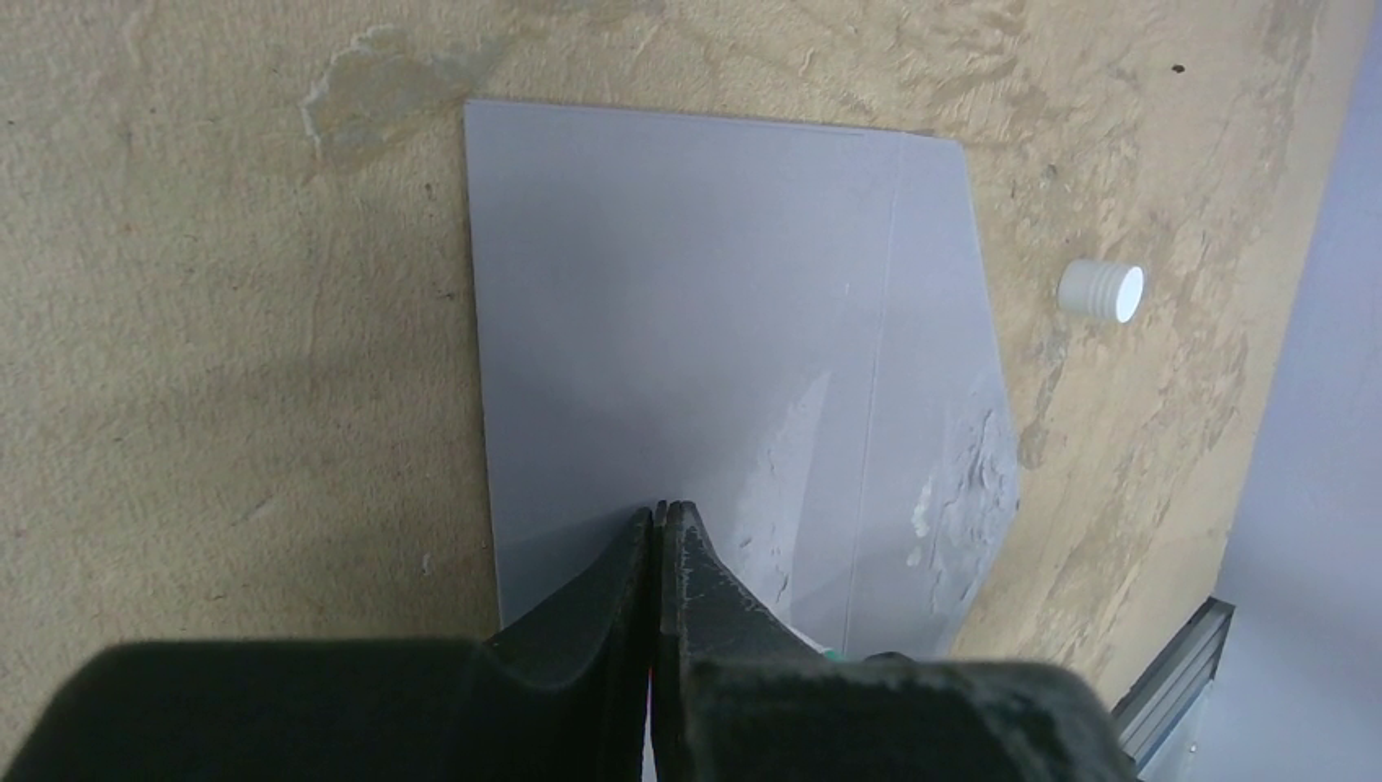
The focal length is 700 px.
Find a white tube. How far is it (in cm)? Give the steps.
Location: (1100, 285)
Opposite edges: (1096, 316), (1105, 261)
Apparent size = √((1105 − 1096)² + (316 − 261)²) = 56 px
Real size ≈ 1.9 cm
Depth = focal length × real size ÷ apparent size = 700 × 1.9 ÷ 56 = 23.8 cm
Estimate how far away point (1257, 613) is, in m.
0.571
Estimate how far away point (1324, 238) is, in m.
0.463
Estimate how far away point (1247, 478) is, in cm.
53.5
